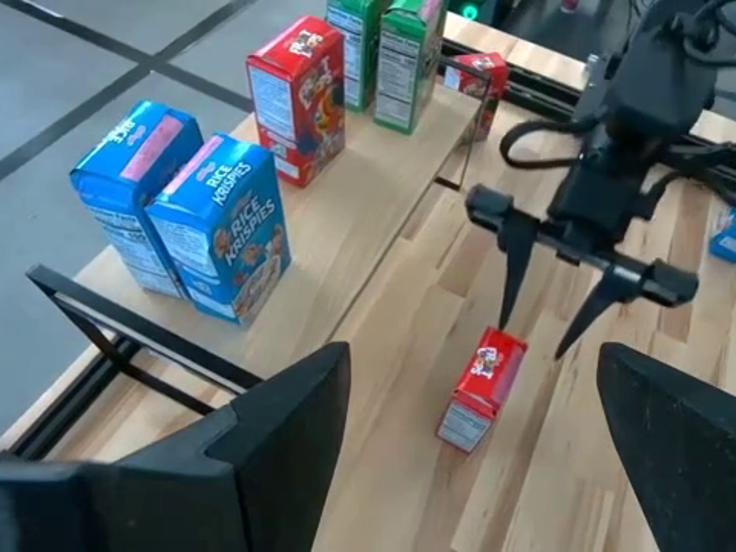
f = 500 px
(1) what sideways move puts the gripper in line with the red box at pixel (298, 63)? Use inches.
Solution: 4.4 inches to the left
(2) Please report the distance between the fingertips and the green cereal box at pixel (404, 45). Use inches.
Solution: 15.6 inches
(3) What advance is still needed to bring the fingertips level with the red box at pixel (298, 63)? Use inches.
Solution: 11.8 inches
(4) The red box at pixel (298, 63): how far above or below the gripper axis, as the wrist camera sees it? Use inches.
Solution: 3.2 inches up
